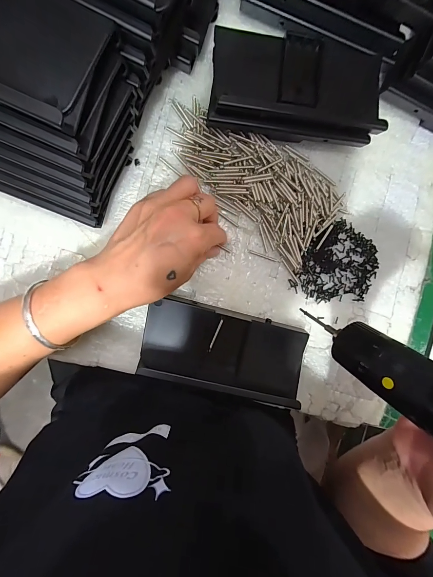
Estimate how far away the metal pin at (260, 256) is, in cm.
30.3
